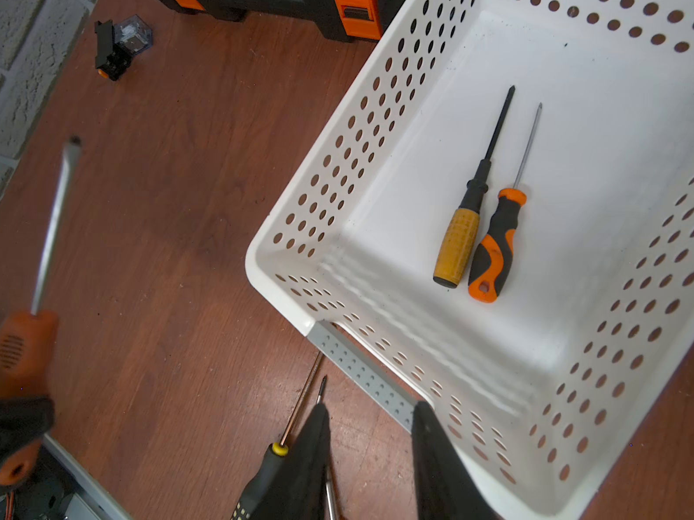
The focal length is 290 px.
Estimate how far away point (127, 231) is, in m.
0.324
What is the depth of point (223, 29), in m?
0.337
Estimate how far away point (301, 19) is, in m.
0.310
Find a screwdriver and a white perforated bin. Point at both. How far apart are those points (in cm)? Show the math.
Screwdriver: pixel (458, 240), depth ≈ 21.4 cm
White perforated bin: pixel (668, 81), depth ≈ 21.0 cm
Gap in the image plane ≈ 18.3 cm
Depth gap = 21.4 − 21.0 = 0.4 cm
Total distance = √(gap in the image plane² + depth gap²) = √(18.3² + 0.4²) = 18.3 cm
